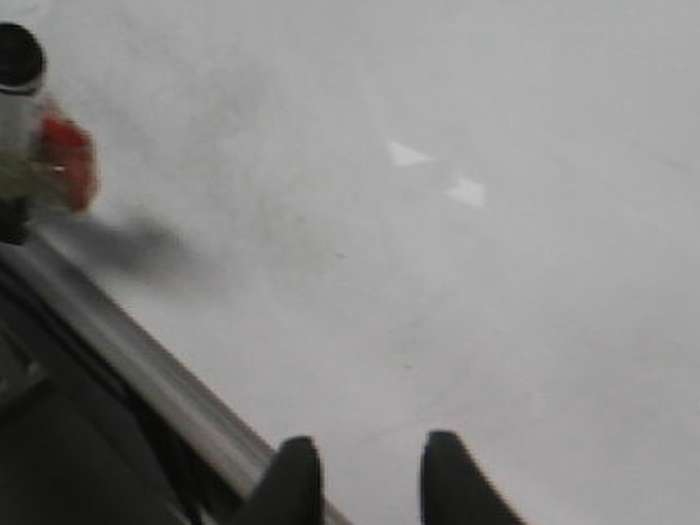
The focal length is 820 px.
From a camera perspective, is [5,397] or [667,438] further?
[5,397]

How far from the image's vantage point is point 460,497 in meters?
0.09

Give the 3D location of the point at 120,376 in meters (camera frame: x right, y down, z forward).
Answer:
(-0.087, 0.043, 0.315)

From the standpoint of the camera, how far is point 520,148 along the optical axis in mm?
224

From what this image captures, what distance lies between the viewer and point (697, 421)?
19.4 centimetres

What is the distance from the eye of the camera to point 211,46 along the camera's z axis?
298mm

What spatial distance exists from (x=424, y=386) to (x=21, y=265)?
0.20 m

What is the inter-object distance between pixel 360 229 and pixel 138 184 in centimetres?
10.7

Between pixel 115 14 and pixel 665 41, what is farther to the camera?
pixel 115 14

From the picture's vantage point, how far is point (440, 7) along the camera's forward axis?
24.2cm

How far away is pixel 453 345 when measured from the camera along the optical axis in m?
0.23

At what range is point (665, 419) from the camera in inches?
7.82

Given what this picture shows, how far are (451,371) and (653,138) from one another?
8.3 cm

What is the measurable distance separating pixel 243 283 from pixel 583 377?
0.12m

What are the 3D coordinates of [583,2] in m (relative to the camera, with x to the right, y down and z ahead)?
(0.061, -0.068, 0.216)

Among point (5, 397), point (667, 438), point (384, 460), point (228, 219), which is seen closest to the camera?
point (667, 438)

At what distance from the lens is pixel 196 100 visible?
302 millimetres

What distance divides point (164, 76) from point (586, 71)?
0.17 metres

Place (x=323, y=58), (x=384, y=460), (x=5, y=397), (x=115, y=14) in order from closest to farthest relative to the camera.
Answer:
(x=384, y=460), (x=323, y=58), (x=115, y=14), (x=5, y=397)

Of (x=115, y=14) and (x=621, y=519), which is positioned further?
(x=115, y=14)

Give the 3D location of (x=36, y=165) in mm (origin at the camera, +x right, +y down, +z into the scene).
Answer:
(-94, -29, 250)

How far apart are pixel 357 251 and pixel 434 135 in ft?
0.14

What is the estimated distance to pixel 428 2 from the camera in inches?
9.64
